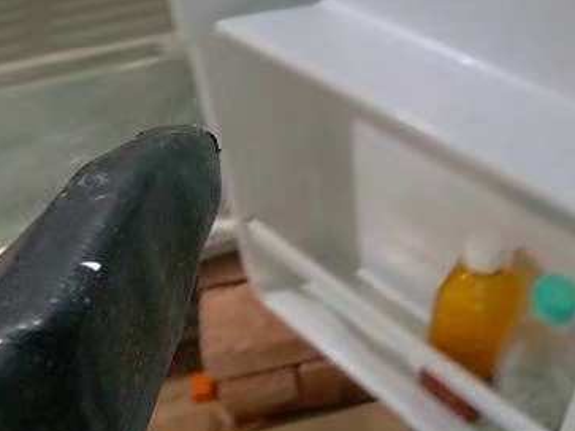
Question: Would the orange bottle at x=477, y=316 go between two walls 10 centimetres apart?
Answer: Yes.

